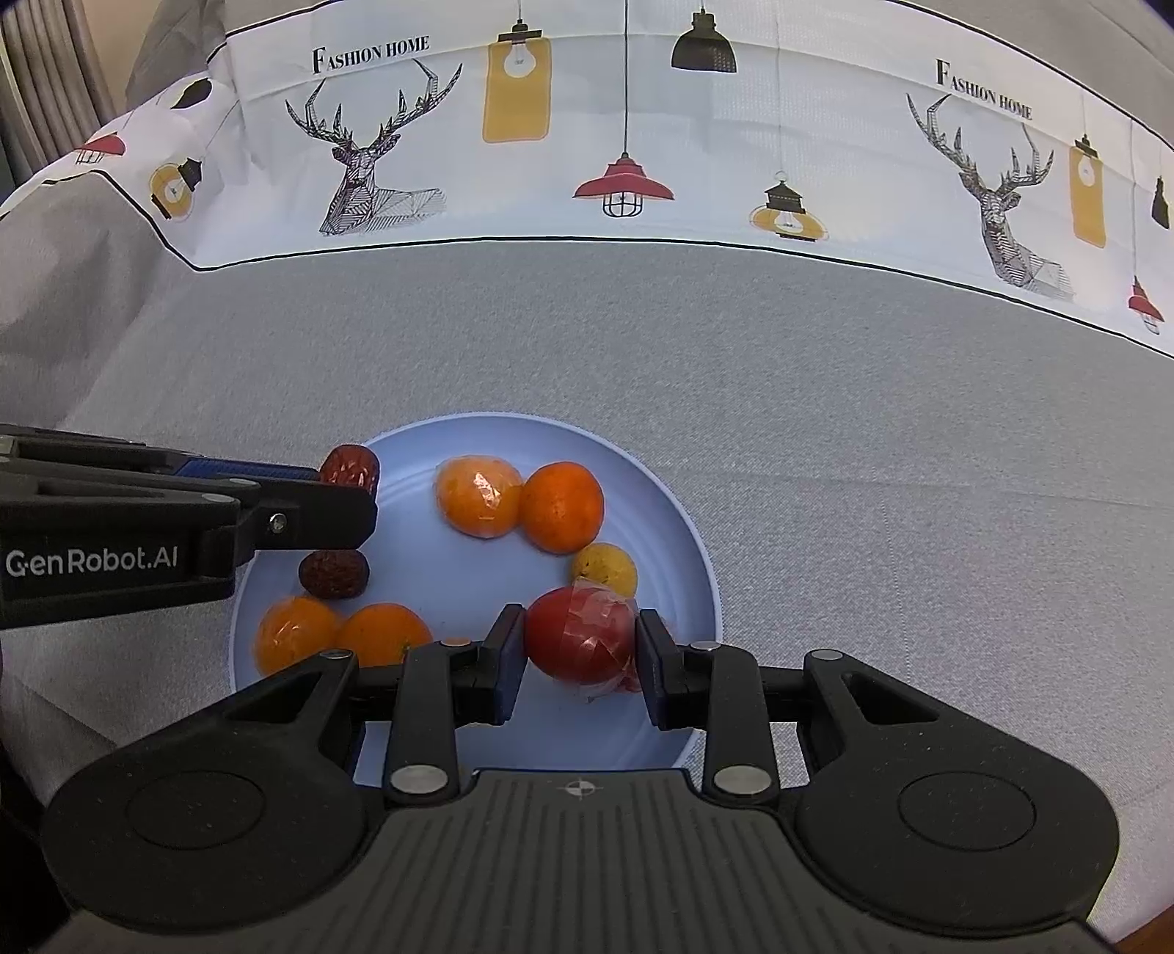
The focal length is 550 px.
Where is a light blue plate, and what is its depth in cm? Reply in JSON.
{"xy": [458, 581], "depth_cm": 23.3}
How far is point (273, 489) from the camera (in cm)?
11.9
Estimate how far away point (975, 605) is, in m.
0.21
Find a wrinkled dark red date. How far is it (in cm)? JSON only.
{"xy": [332, 574], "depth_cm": 21.6}
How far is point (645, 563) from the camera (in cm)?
22.5
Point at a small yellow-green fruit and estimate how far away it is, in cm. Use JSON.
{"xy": [605, 564], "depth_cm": 20.9}
